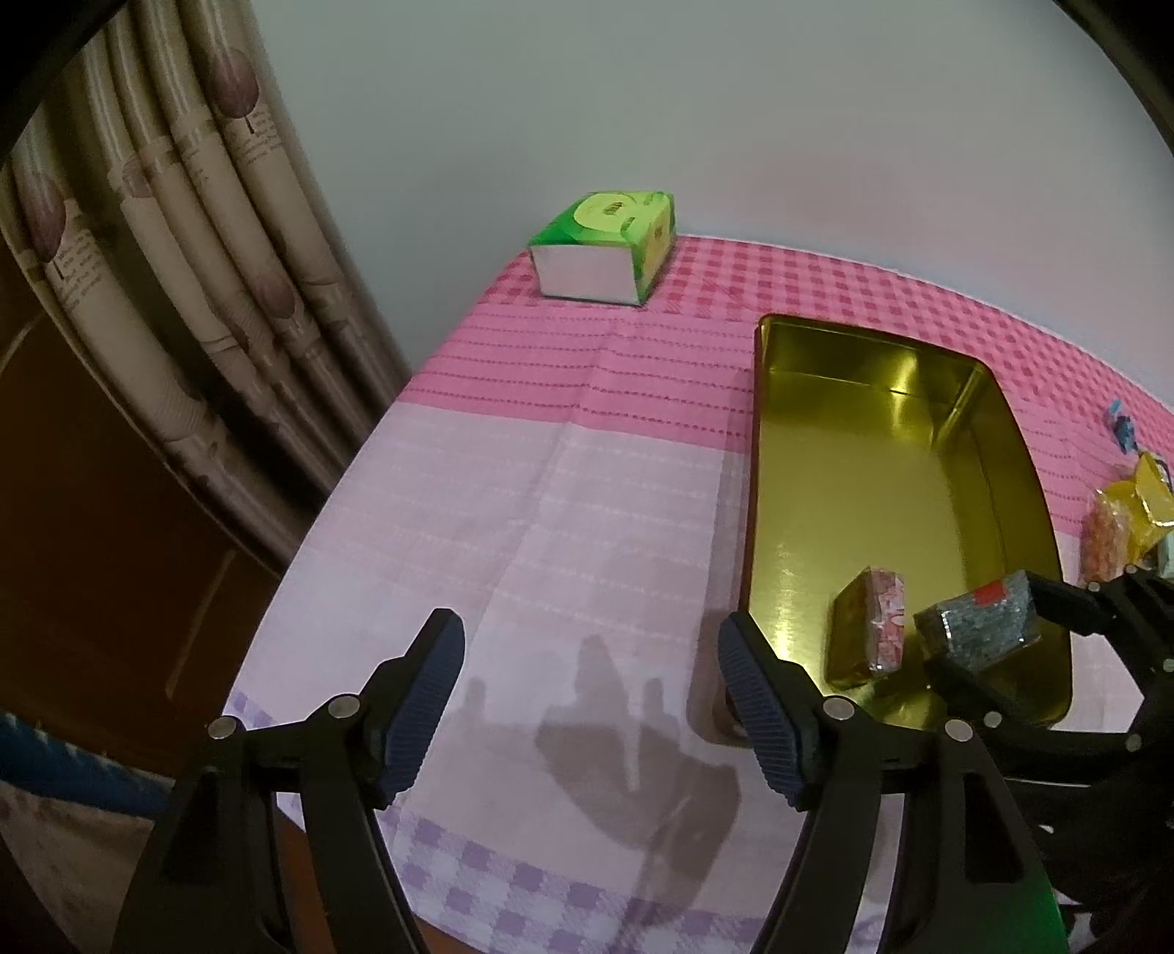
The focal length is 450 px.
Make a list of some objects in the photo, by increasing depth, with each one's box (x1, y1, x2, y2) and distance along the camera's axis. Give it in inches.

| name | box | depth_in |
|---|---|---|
| gold metal tray | [741, 316, 1071, 727] | 9.1 |
| green tissue pack | [529, 192, 675, 305] | 12.4 |

